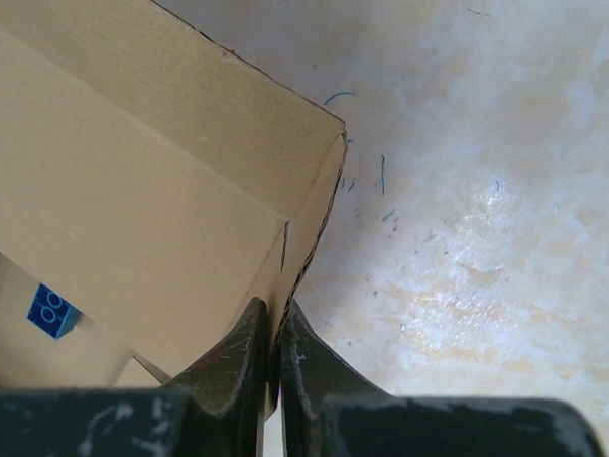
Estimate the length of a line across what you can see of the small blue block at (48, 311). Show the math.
True size ≈ 3.6 cm
Opposite edges: (33, 300), (72, 328)
Size in the image = √((72 - 33)² + (328 - 300)²) = 48 px
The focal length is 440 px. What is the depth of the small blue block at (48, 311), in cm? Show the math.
Distance from the camera = focal length · true size / size in the image = 440 · 3.6 / 48 = 33.0 cm
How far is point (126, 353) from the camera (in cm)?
35.2
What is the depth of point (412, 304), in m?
0.286
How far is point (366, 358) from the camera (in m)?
0.306
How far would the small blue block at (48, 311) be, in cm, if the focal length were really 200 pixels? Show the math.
Distance from the camera = focal length · true size / size in the image = 200 · 3.6 / 48 = 15.0 cm
